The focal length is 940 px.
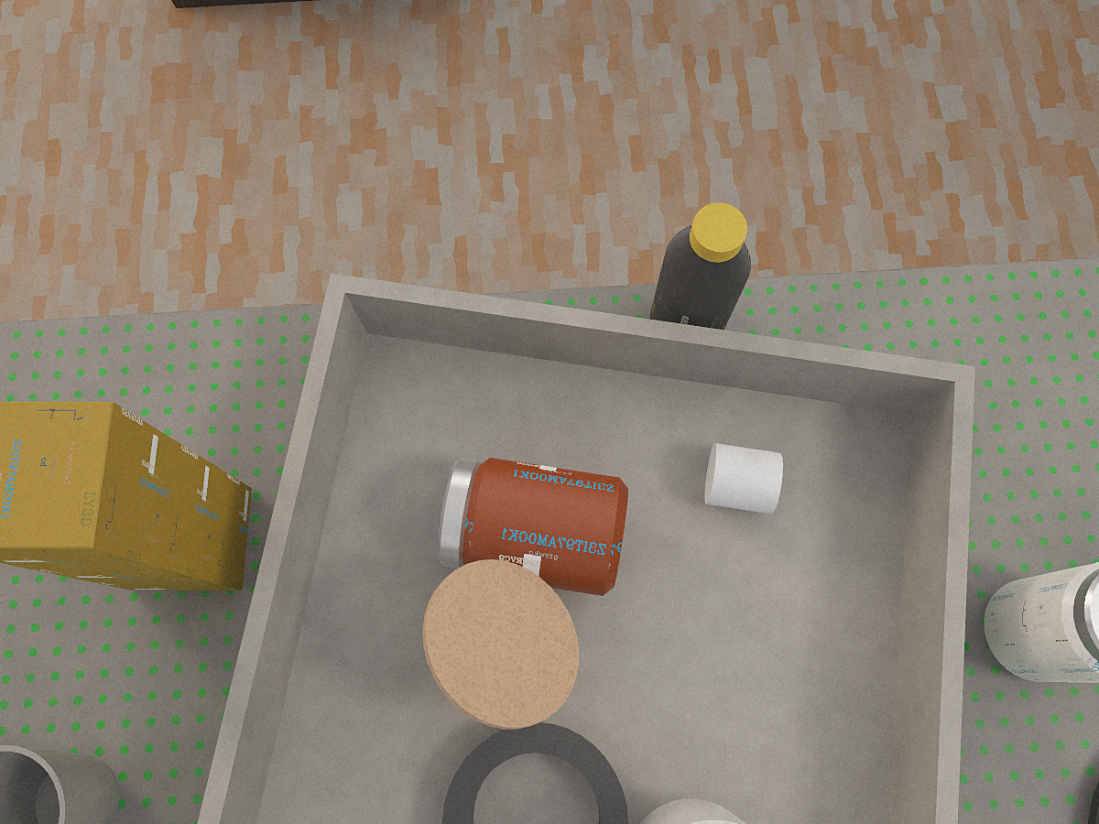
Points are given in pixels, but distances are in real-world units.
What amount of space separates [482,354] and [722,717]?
11.18 inches

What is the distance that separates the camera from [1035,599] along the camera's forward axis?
53.6 centimetres

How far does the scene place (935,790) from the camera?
50.5 cm

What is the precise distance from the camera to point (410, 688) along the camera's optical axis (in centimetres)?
59.0

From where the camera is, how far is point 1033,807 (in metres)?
0.570

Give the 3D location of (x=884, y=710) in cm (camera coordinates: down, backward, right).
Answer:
(18.6, -58.3, 20.8)

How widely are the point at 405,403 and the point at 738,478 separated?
228mm

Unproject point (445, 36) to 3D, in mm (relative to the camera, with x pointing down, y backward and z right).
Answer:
(-722, -1803, -200)

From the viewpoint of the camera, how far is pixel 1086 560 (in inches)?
24.02

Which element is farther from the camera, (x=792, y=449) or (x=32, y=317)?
(x=32, y=317)

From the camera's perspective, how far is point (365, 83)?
1776 mm

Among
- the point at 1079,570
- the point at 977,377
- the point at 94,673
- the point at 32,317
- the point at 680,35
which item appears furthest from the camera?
the point at 680,35

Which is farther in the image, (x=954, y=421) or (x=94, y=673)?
(x=94, y=673)

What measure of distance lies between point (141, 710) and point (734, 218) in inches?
18.51

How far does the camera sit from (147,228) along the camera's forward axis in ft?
5.569

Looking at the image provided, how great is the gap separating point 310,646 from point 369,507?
0.312ft

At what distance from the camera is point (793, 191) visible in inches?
67.08
